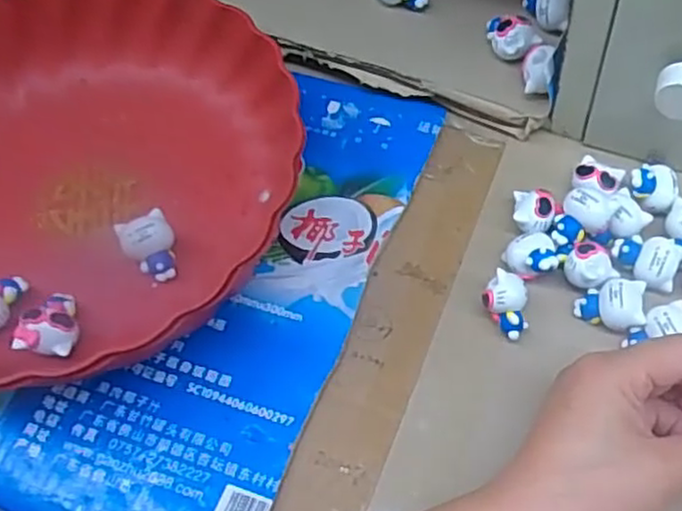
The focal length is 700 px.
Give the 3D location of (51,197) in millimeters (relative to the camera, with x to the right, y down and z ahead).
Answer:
(-160, -31, 421)

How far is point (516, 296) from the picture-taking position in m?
0.335

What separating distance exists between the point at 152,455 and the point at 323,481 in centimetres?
8.2

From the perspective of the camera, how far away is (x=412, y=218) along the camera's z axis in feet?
1.283

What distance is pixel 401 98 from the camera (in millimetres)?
432

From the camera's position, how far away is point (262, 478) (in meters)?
0.324

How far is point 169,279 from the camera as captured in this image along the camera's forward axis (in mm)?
379

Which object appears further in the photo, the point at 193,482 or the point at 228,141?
the point at 228,141

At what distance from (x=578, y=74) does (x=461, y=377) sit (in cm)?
17.3

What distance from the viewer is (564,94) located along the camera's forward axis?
38.3 cm

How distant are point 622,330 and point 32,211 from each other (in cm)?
32.7

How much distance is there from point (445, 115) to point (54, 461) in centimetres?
28.1

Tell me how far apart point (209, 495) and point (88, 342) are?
10.3 cm

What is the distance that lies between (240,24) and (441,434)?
24.8 centimetres

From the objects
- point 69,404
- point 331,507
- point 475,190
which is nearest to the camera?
point 331,507

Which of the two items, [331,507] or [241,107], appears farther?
[241,107]

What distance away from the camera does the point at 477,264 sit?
14.56 inches

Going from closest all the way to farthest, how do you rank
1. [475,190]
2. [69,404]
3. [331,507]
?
[331,507] < [69,404] < [475,190]

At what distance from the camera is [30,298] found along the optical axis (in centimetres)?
38.3

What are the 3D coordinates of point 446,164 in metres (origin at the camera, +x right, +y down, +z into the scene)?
(0.063, -0.053, 0.409)

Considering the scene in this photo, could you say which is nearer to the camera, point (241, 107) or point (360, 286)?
point (360, 286)

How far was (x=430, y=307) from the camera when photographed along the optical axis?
36.4 centimetres

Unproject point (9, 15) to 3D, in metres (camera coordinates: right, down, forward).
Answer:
(-0.189, -0.138, 0.446)
